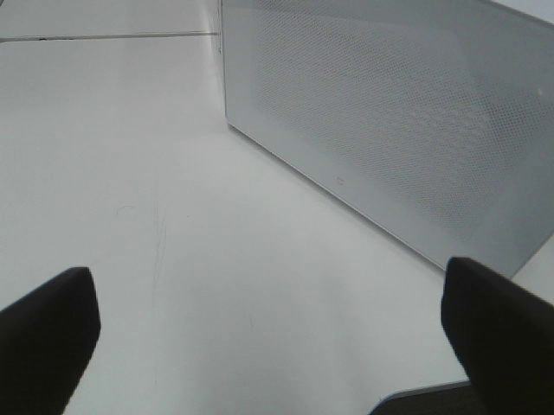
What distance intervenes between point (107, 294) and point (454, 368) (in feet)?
0.99

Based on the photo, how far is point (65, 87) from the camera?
1.897 ft

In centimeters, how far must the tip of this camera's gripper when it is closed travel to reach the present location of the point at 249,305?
27.0

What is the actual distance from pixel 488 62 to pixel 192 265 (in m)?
0.29

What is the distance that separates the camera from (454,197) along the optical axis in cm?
34.6

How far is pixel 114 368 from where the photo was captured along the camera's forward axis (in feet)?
1.11

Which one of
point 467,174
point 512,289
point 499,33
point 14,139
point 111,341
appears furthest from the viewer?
point 14,139

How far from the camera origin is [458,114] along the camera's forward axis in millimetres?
304

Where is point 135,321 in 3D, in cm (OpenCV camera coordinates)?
(-11.9, 11.3, 36.6)

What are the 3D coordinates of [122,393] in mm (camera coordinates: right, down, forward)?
(-116, 156, 328)

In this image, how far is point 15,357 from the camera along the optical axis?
85mm

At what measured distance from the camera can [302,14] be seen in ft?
1.17

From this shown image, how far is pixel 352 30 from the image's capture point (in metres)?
0.33

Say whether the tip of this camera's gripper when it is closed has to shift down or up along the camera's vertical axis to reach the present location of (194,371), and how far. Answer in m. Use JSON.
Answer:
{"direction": "down", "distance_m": 0.113}

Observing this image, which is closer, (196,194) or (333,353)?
(333,353)

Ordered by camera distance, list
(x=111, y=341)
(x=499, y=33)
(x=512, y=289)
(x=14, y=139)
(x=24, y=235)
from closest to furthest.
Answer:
(x=512, y=289) < (x=499, y=33) < (x=111, y=341) < (x=24, y=235) < (x=14, y=139)

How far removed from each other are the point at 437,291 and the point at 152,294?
259mm

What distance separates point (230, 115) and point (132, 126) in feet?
0.41

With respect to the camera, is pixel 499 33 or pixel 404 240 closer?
pixel 499 33

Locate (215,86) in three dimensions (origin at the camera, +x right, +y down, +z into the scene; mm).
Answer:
(-83, -143, 595)

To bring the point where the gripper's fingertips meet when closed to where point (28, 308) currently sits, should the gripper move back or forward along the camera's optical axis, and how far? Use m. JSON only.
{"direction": "back", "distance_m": 0.028}

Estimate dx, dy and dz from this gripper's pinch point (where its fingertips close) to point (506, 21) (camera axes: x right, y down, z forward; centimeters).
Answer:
(13.5, -13.0, 13.1)

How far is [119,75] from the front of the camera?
603mm

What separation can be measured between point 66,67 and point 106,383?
455 millimetres

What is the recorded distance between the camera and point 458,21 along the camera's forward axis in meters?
0.27

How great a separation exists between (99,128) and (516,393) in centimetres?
52.4
